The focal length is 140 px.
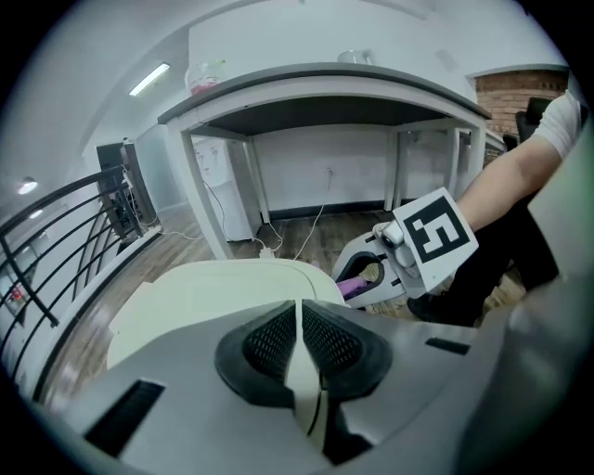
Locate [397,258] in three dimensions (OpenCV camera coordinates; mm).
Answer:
(116, 30, 141)

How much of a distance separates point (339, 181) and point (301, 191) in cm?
32.2

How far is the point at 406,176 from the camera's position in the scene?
3.317 feet

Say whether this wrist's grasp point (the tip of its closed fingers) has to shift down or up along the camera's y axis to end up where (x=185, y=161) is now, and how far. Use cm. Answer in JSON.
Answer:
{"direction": "up", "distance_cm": 26.9}

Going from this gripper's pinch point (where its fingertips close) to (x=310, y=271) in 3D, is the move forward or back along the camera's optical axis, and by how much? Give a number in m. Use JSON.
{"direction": "forward", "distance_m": 0.043}

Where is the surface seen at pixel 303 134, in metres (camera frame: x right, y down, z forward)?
(0.042, -0.714, 0.910)

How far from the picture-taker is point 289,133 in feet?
2.966

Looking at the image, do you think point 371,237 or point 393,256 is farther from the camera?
point 371,237

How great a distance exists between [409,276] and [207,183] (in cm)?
104.4

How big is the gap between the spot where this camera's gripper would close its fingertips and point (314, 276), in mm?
39

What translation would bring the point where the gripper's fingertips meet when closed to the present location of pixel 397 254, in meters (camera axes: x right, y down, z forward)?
(0.108, -0.028, 0.032)

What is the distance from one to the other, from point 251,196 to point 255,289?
0.995 m

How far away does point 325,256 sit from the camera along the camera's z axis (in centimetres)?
76.4

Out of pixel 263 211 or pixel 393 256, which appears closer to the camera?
pixel 393 256

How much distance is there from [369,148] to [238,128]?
0.944 metres

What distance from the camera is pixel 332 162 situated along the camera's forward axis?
1011 millimetres

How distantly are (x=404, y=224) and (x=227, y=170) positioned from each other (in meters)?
0.898

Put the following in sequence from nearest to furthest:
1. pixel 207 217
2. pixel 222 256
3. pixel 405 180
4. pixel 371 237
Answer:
1. pixel 371 237
2. pixel 207 217
3. pixel 222 256
4. pixel 405 180

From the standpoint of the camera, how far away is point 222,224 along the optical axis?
0.930m

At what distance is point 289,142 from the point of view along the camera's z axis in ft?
3.079

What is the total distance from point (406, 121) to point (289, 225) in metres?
1.118

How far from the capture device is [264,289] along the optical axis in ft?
0.472

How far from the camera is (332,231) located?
38.57 inches

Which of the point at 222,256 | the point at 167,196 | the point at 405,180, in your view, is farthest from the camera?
the point at 167,196

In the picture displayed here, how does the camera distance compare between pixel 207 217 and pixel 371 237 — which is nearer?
pixel 371 237

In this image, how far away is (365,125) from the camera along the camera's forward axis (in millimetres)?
849

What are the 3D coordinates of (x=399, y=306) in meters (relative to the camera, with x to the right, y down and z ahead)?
(0.398, 0.290, 0.441)
